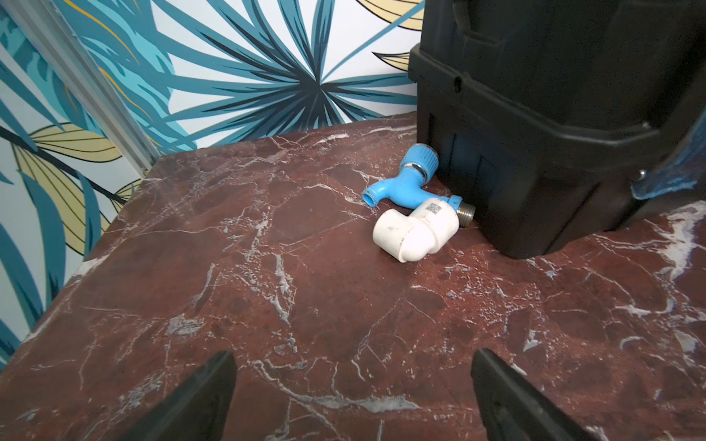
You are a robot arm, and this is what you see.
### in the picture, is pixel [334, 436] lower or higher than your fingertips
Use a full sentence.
Pixel [334, 436] is lower in the picture.

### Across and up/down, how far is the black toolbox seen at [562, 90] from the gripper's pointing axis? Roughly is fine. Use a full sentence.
The in-plane displacement from the gripper axis to the black toolbox seen at [562, 90] amounts to 105 mm right and 86 mm up.

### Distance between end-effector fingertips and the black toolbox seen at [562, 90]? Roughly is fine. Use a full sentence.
The black toolbox sits 156 mm from the gripper's fingertips.

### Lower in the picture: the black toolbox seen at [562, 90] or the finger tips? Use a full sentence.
The finger tips are lower in the picture.

